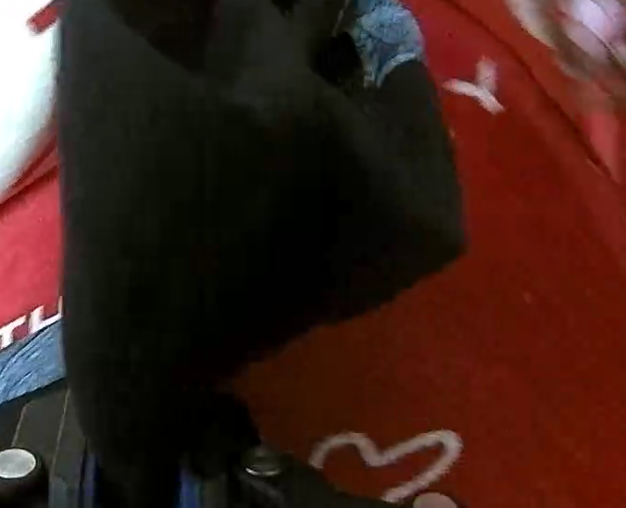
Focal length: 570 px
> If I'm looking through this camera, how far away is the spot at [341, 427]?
0.212 meters
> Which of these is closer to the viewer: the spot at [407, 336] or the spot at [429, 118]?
The spot at [429, 118]
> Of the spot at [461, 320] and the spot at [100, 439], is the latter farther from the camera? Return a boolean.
False
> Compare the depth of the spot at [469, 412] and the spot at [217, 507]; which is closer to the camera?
The spot at [217, 507]
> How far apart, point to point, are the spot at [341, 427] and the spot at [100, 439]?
0.145 meters
